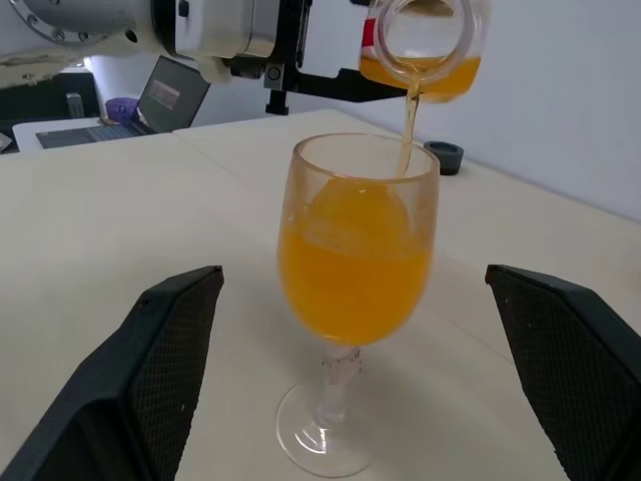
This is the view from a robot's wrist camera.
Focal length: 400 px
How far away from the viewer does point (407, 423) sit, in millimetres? roughly 251 mm
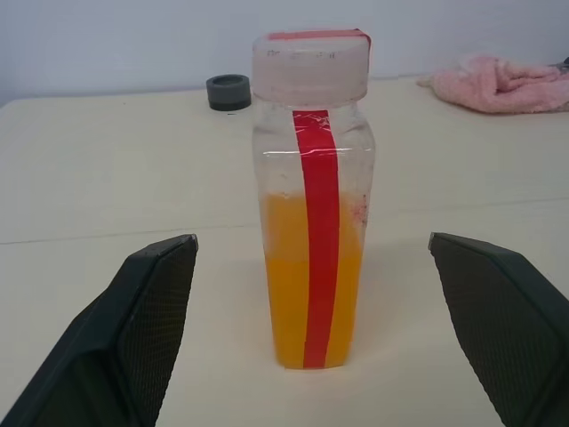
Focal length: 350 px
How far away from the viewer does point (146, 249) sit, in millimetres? roughly 83 mm
